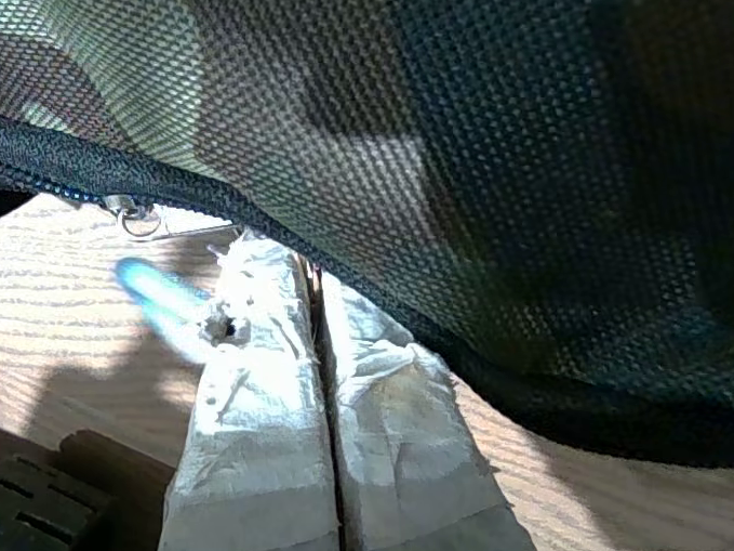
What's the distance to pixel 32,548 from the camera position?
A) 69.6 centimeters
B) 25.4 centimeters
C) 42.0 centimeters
B)

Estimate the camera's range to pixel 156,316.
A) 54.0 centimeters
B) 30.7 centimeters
B)

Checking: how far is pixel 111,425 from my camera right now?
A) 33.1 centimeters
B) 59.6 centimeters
A)

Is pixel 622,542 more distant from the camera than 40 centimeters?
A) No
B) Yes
A)

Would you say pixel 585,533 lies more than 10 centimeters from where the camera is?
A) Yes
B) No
A)

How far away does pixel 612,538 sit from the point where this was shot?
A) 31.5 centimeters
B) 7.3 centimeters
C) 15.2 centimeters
A)

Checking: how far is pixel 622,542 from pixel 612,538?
0.4 centimeters

